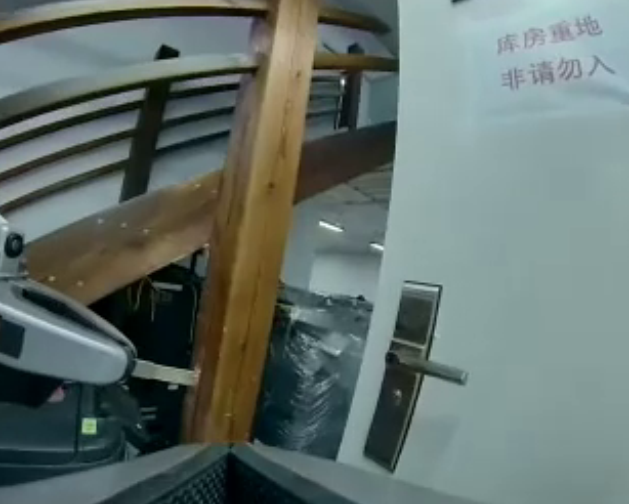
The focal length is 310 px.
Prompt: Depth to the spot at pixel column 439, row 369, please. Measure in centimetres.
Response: 47.2cm

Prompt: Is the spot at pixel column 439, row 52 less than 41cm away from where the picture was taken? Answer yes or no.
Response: no

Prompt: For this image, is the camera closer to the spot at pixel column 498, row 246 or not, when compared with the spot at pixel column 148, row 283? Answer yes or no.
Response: yes

